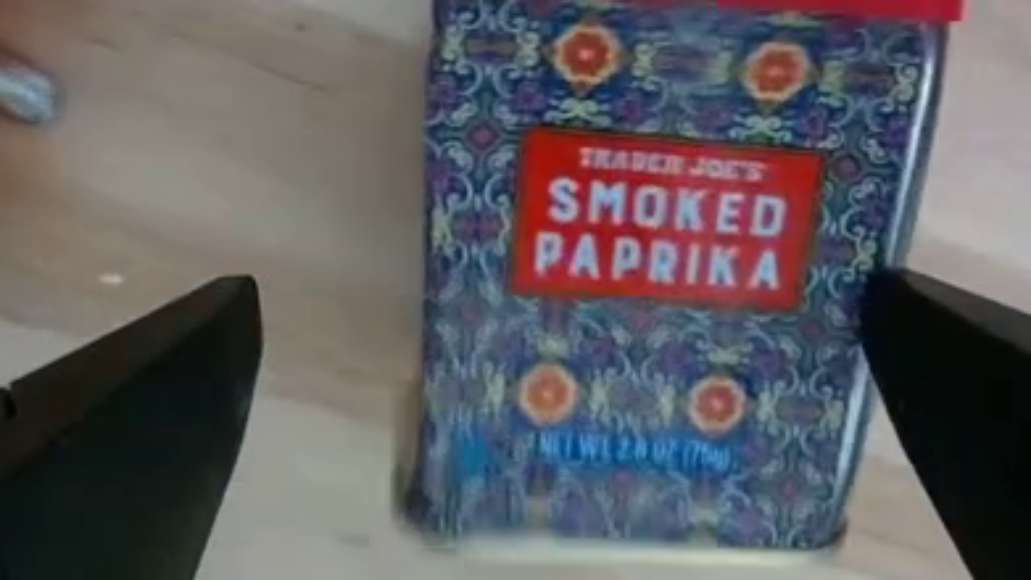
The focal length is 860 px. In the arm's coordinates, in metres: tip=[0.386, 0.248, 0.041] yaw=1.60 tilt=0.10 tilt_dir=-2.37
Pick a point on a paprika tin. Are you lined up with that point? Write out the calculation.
Paprika tin: pixel (678, 233)
Going straight down, the gripper lands at: (584, 314)
Offset right in the picture ≈ 0.011 m
Offset up in the picture ≈ 0.012 m
Picture right, in the arm's axes = (cos(yaw), sin(yaw)) = (cos(1.60), sin(1.60)) = (-0.029, 1.000)
Picture up, in the arm's axes = (-sin(yaw), cos(yaw)) = (-1.000, -0.029)
Move = offset right * picture right + offset up * picture up = 0.011 * (-0.029, 1.000) + 0.012 * (-1.000, -0.029) = (-0.012, 0.011) m
Goal = tip + move = (0.386, 0.248) + (-0.012, 0.011) = (0.374, 0.259) m
Distance to move = sqrt((-0.012)^2 + 0.011^2) = 0.016 m
Lined up (within 0.02 m)? 0.016 < 0.02, so yes
